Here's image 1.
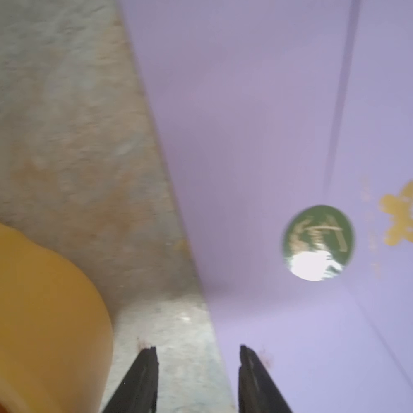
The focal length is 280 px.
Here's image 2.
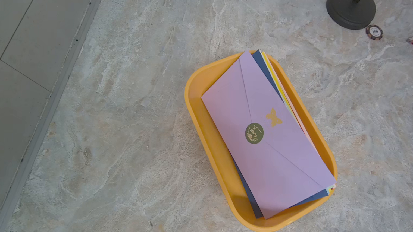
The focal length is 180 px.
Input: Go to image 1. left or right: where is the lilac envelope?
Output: right
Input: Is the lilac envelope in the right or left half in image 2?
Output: right
